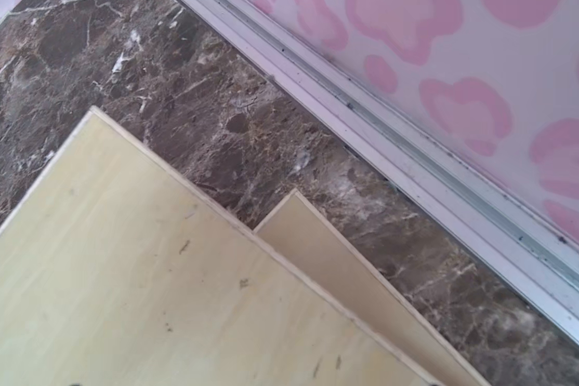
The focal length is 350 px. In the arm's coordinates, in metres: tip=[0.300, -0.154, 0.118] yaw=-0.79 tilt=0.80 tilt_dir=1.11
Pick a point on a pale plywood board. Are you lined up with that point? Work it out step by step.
Pale plywood board: at (297, 230)
Going straight down, the gripper lands at: (316, 320)
Offset right in the image ≈ -0.009 m
Offset up in the image ≈ 0.047 m
Image right, in the arm's axes = (cos(yaw), sin(yaw)) = (cos(-0.79), sin(-0.79)) = (0.704, -0.710)
Image up, in the arm's axes = (-sin(yaw), cos(yaw)) = (0.710, 0.704)
Move = offset right × image right + offset up × image up = -0.009 × (0.704, -0.710) + 0.047 × (0.710, 0.704) = (0.027, 0.039) m
Target = tip + move = (0.300, -0.154) + (0.027, 0.039) = (0.327, -0.115) m
Length of the move = √(0.027² + 0.039²) = 0.047 m
Lined up (within 0.02 m)? 0.047 ≥ 0.02, so no
